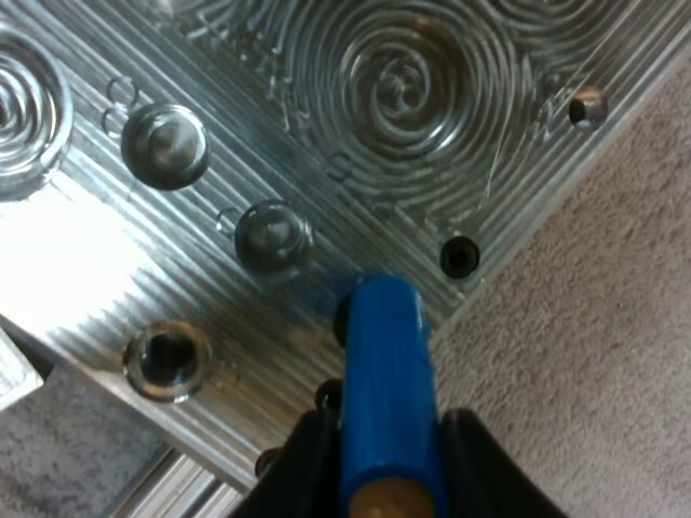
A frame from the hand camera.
Depth reading at the spot at (58, 138)? -> 5.4in.
How far is the spot at (315, 394) from me, looking through this camera? -> 6.3in.
Estimate the camera's range to the spot at (550, 355). -> 9.3in.
From the camera, how far is the spot at (227, 262)? -> 5.8in.
is the camera less than 9in away from the spot at (185, 355)
True or false? -> True.
